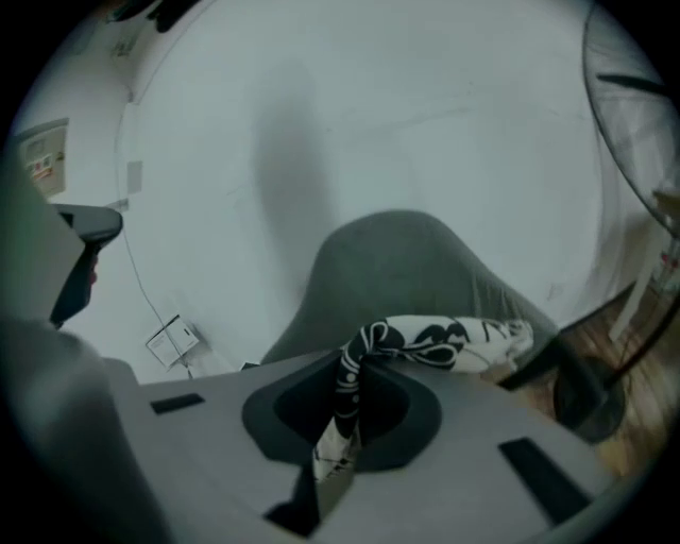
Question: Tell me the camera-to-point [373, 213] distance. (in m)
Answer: 0.37 metres

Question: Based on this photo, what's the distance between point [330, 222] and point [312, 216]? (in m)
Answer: 0.05 metres

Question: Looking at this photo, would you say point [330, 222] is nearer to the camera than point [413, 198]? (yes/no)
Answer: No

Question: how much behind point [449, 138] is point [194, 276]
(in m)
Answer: 0.39 metres

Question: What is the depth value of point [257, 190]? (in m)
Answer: 0.41 metres

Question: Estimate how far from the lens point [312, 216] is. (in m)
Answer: 0.41 metres

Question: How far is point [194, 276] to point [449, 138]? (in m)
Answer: 1.11 metres

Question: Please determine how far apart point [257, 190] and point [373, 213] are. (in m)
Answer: 0.34 metres

